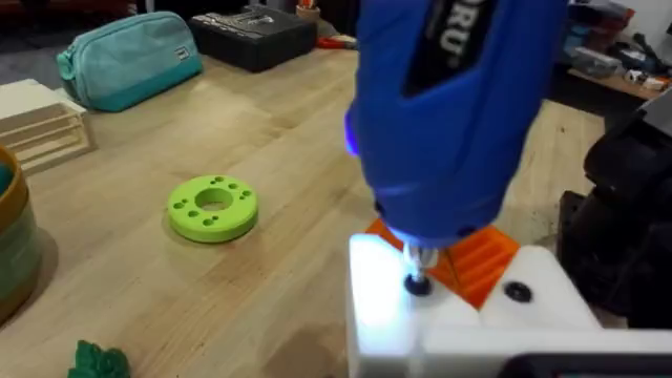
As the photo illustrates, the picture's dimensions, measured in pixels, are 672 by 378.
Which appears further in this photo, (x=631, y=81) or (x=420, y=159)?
(x=631, y=81)

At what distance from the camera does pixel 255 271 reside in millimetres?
352

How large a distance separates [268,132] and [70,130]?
0.773 feet

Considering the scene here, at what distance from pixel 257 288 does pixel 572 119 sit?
739mm

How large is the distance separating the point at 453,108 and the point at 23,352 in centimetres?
32.5

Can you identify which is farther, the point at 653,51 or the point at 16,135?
the point at 653,51

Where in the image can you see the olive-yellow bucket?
[13,247]

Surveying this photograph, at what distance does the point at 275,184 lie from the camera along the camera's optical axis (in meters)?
0.459

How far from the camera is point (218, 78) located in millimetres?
671

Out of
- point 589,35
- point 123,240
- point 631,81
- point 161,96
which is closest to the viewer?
point 123,240

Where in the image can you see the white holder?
(383, 309)

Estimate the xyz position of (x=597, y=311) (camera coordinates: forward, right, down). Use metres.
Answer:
(0.375, 0.260, 0.116)

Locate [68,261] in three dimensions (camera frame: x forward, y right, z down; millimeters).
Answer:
(329, -227, 59)

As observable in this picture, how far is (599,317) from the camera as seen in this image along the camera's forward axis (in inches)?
14.52

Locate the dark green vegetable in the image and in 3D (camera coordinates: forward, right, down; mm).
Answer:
(100, 360), at (242, -147, 106)

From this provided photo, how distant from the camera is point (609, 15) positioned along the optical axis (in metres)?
1.449

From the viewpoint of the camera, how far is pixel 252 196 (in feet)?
1.314

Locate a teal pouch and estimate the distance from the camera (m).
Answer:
(131, 57), 0.540 m

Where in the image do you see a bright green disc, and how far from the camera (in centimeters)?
(212, 206), 40.5 centimeters

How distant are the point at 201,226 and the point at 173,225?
0.030 metres

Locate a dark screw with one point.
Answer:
(419, 284)

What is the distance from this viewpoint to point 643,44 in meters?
1.457

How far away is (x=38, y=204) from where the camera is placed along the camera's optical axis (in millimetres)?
376
